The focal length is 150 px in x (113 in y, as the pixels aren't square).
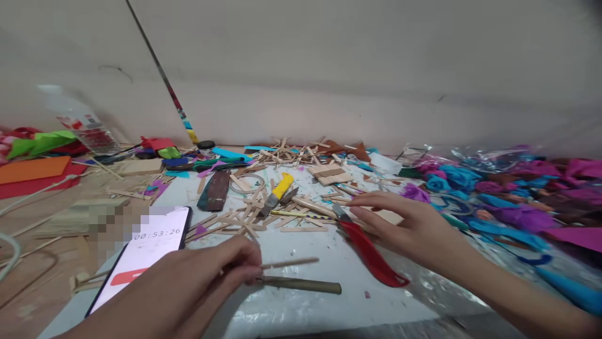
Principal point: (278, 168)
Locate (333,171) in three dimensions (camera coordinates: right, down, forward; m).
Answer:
(0.160, 0.013, 0.431)

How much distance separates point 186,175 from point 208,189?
0.333 feet

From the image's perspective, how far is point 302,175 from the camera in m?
0.426

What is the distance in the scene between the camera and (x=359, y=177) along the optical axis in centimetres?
43.6

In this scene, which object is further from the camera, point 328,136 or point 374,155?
point 328,136

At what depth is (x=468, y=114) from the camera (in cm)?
74.2

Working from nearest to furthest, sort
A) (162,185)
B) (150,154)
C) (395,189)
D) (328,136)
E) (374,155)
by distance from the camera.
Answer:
(162,185), (395,189), (150,154), (374,155), (328,136)

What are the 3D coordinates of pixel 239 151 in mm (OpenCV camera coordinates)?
(-145, -86, 562)

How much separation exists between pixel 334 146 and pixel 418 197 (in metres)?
0.297

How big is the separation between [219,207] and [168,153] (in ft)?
0.922

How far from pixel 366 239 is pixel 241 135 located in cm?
57.6

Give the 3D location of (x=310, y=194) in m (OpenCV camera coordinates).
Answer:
(0.081, 0.087, 0.367)

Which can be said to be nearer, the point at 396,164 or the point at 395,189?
the point at 395,189

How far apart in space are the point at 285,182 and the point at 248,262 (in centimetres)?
24.8

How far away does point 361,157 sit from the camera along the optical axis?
0.513 m

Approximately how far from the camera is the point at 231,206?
0.313m

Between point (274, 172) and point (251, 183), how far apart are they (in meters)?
0.084

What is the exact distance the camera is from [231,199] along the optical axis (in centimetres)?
32.9

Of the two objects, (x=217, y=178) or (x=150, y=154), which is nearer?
(x=217, y=178)

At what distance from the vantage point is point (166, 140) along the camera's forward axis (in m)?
0.444

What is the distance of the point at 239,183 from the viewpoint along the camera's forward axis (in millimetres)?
371

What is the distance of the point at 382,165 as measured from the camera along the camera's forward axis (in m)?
0.497

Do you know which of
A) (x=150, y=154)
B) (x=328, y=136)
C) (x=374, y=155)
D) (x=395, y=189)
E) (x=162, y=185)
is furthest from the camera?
(x=328, y=136)
